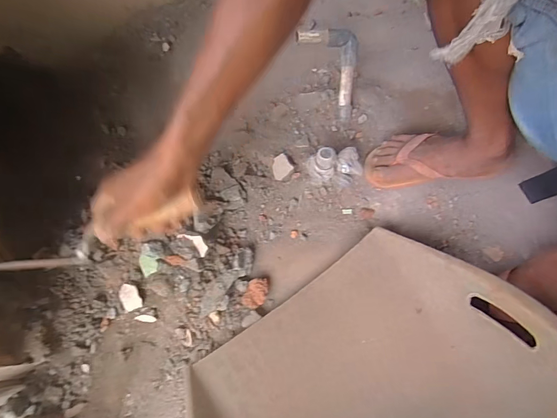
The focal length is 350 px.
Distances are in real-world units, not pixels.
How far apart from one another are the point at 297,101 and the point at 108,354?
0.53 metres

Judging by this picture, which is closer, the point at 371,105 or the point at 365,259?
the point at 365,259

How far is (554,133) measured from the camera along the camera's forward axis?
0.40 m

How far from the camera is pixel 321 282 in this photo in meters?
0.54

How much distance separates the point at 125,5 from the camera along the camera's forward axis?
0.66 m

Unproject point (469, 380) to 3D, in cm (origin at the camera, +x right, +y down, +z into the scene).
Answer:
(24.3, 21.7, 44.8)

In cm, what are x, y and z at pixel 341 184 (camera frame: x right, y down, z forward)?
(10.7, -4.1, 59.3)

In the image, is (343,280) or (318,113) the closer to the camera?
(343,280)

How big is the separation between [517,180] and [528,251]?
0.12 metres

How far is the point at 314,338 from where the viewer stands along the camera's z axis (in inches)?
19.97

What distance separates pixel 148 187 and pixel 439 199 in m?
0.47

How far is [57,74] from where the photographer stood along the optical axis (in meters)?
0.65

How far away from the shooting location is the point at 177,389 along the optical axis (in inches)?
19.90

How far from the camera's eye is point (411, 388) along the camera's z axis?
46.2cm

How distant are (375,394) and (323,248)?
22.1 cm

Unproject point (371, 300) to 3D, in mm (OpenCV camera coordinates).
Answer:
(136, 133, 514)

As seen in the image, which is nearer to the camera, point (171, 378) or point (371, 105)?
point (171, 378)

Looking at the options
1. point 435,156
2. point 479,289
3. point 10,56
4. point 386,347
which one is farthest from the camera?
point 10,56

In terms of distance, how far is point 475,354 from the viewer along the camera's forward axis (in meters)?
0.45

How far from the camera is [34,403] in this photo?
501 millimetres

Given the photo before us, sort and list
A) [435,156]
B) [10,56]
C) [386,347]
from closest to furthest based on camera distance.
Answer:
[386,347] < [435,156] < [10,56]

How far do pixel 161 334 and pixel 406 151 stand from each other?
48.2 cm

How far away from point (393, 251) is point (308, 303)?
0.15 meters
